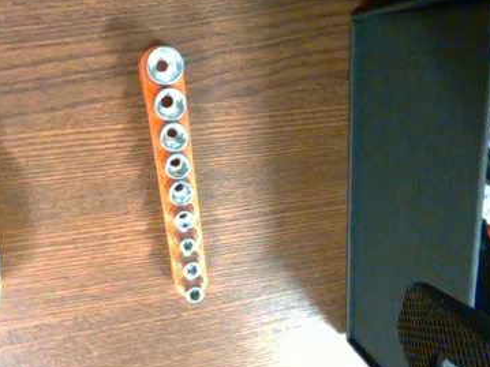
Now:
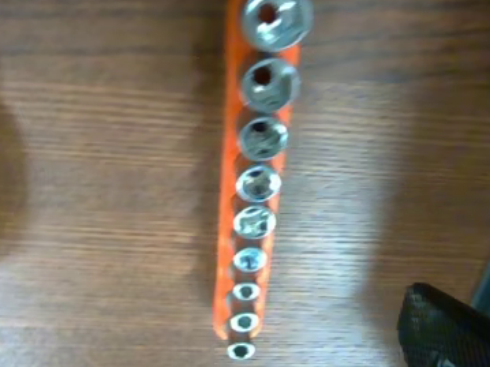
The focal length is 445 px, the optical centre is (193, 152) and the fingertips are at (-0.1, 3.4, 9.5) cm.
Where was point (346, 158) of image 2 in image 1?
[234, 149]
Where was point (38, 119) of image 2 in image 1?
[31, 157]
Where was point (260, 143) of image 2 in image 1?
[173, 142]
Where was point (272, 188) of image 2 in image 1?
[187, 168]
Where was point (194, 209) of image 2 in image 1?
[145, 202]
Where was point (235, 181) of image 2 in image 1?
[163, 168]
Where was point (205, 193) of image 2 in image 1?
[150, 189]
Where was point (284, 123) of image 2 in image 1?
[184, 125]
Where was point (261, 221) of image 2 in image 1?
[186, 192]
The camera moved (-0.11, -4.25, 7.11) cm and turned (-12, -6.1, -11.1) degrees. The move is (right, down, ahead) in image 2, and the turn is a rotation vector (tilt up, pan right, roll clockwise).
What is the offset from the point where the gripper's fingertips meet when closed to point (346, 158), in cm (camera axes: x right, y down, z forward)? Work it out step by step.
Match in image 1: (234, 149)
Lens distortion: small
Without the rotation = (234, 149) rotated by (12, 6.1, 11.1) degrees = (293, 67)
Disparity in y = 67 - 158 = -91 px
Pixels from centre = 67 - 152 = -85 px
Depth = (focal length × move down - pixels from centre × move ahead) / disparity = (445 × (-4.25) - (-85) × 7.11) / (-91) = (-1891.25 - (-604.35)) / (-91) = -1286.9 / (-91) = 14.1 cm
Right of the camera = (x - centre x) × depth / focal length = (346 - 193) × 14.1 / 445 = 4.8 cm
Down from the camera = (y - centre y) × depth / focal length = (158 - 152) × 14.1 / 445 = 0.2 cm
Offset = (right, down, depth) - fingertips = (4.8, 0.2, 14.1) - (-0.1, 3.4, 9.5) = (4.9, -3.2, 4.6) cm
Would the fingertips close on that exact spot? no
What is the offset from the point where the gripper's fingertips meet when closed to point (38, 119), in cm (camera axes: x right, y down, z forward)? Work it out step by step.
Match in image 1: (31, 157)
Lens distortion: small
Without the rotation = (31, 157) rotated by (12, 6.1, 11.1) degrees = (90, 38)
Disparity in y = 38 - 119 = -81 px
Pixels from centre = 38 - 152 = -114 px
Depth = (focal length × move down - pixels from centre × move ahead) / disparity = (445 × (-4.25) - (-114) × 7.11) / (-81) = (-1891.25 - (-810.54)) / (-81) = -1080.71 / (-81) = 13.3 cm
Right of the camera = (x - centre x) × depth / focal length = (38 - 193) × 13.3 / 445 = -4.6 cm
Down from the camera = (y - centre y) × depth / focal length = (119 - 152) × 13.3 / 445 = -1.0 cm
Offset = (right, down, depth) - fingertips = (-4.6, -1.0, 13.3) - (-0.1, 3.4, 9.5) = (-4.5, -4.4, 3.8) cm
Would the fingertips close on that exact spot? no
